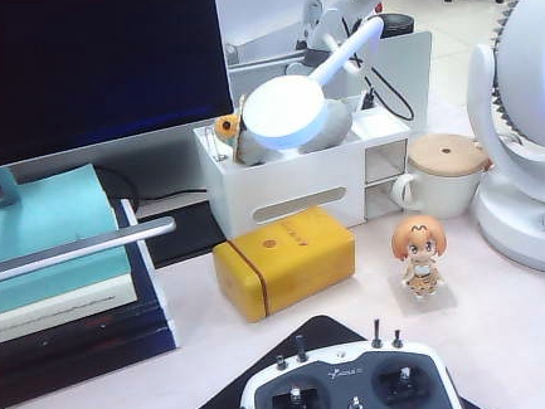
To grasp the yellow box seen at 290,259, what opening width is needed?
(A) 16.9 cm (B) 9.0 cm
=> (B) 9.0 cm
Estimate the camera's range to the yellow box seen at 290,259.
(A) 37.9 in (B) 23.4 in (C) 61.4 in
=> (B) 23.4 in
